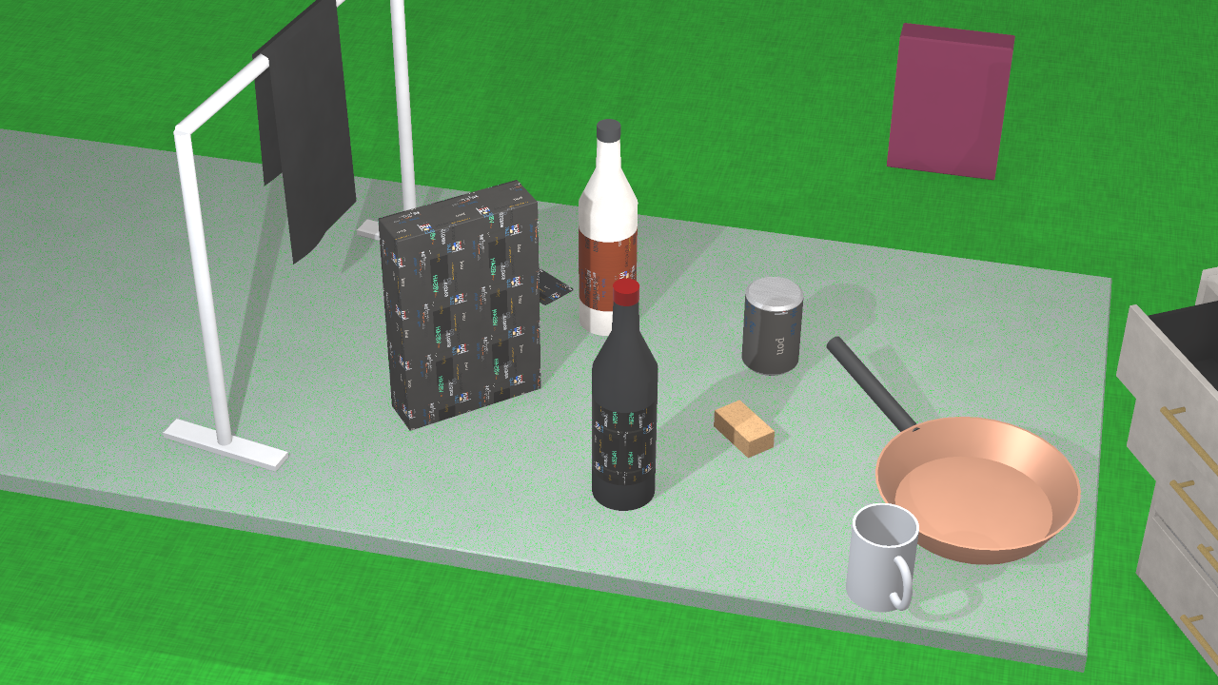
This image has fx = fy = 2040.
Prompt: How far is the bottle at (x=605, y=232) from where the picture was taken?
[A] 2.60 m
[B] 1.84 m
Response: [A] 2.60 m

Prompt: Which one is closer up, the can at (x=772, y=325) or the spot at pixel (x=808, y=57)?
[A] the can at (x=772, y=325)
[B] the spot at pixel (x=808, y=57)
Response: [A] the can at (x=772, y=325)

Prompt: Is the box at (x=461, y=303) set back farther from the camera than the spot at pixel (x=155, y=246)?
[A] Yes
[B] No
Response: [B] No

